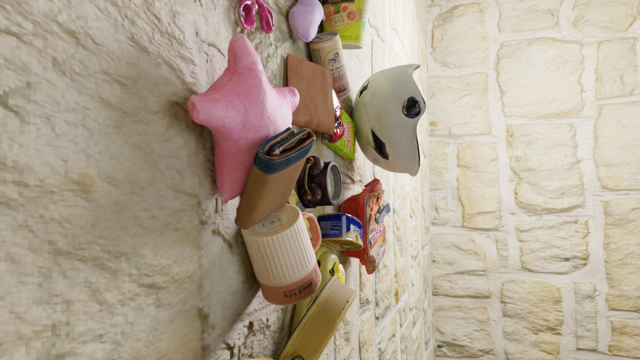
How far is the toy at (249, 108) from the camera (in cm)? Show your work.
Edge pixels: (297, 90), (220, 195)
True size ≈ 14.9 cm
Size in the image = √((297 - 220)² + (195 - 90)²) = 130 px
Focal length ≈ 460 px
Distance = focal length × true size / size in the image = 460 × 14.9 / 130 = 52.7 cm
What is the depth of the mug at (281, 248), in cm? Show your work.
Edge pixels: (286, 204), (286, 305)
True size ≈ 13.4 cm
Size in the image = 305 - 204 = 101 px
Distance = focal length × true size / size in the image = 460 × 13.4 / 101 = 61.0 cm
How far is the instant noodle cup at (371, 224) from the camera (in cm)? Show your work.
Edge pixels: (366, 184), (374, 272)
True size ≈ 19.3 cm
Size in the image = √((374 - 366)² + (272 - 184)²) = 88 px
Distance = focal length × true size / size in the image = 460 × 19.3 / 88 = 100.9 cm
